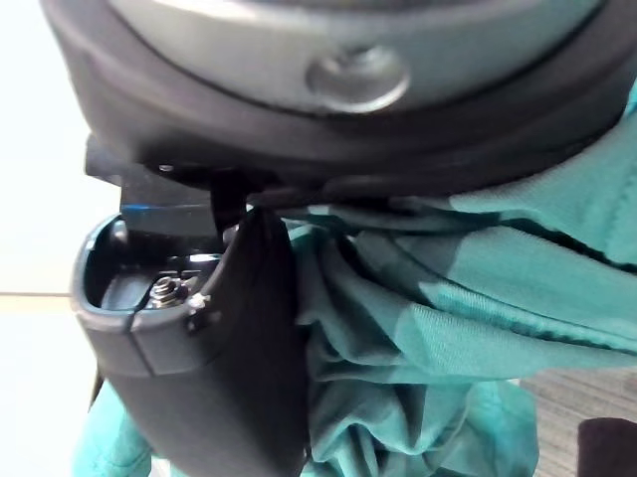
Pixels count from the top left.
<question>Does point (130, 177) appear closer to the camera than point (364, 424) in this picture? (Y/N)</question>
<answer>Y.</answer>
<question>Where in the image do you see any teal folds, and how far from the camera (in inches)? Not visible? Then just say "none".</question>
<answer>(448, 329), 3 inches</answer>
